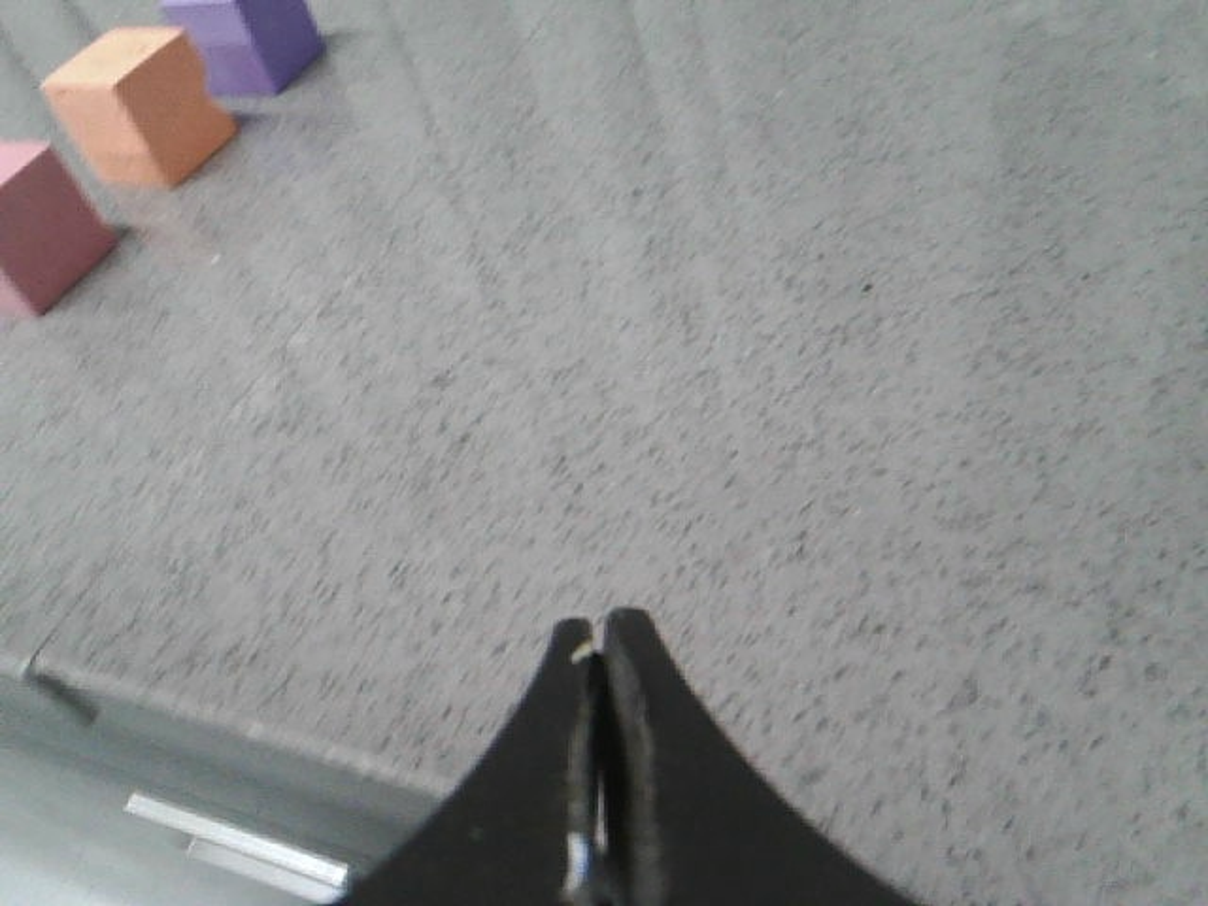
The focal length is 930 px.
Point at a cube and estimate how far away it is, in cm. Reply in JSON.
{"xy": [133, 102], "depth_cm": 49.7}
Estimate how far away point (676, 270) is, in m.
0.385
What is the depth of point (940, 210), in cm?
37.4
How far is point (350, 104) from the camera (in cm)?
55.7
